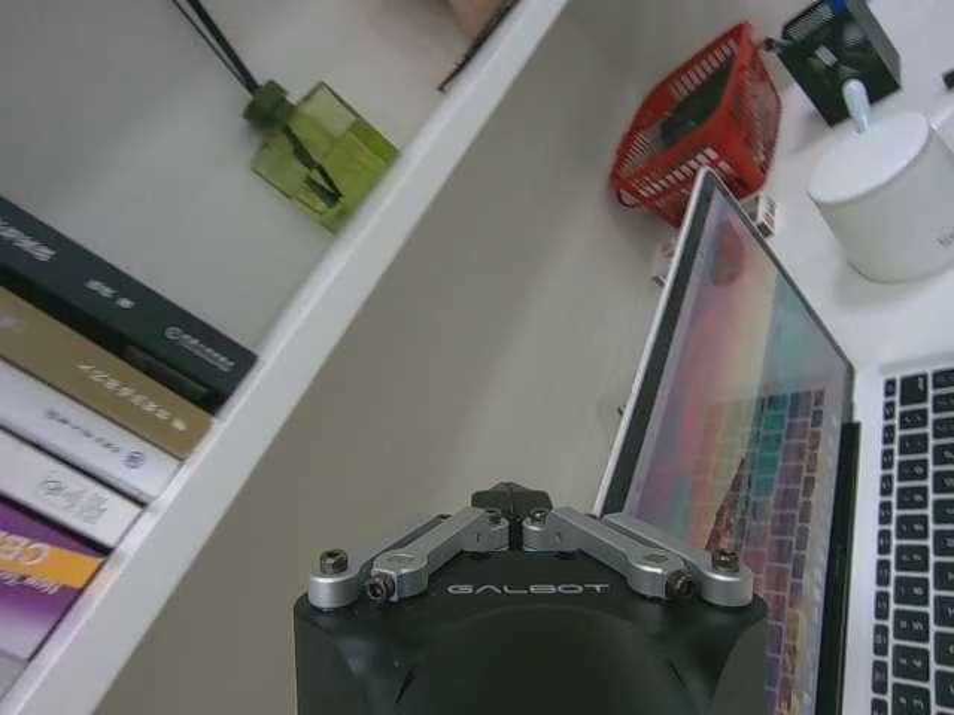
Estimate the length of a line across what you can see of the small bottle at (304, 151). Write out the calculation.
True size: about 9.7 cm
Edge pixels: (275, 188), (344, 103)
Size in pixels = sqrt((344 - 275)^2 + (188 - 103)^2) = 109 px
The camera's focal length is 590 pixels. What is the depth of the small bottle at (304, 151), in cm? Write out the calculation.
Depth = focal length * true size / size in pixels = 590 * 9.7 / 109 = 52.5 cm
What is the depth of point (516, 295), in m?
0.64
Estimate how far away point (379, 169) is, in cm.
52.0
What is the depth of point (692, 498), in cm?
27.0
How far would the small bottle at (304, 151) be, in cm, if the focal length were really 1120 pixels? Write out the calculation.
Depth = focal length * true size / size in pixels = 1120 * 9.7 / 109 = 99.7 cm
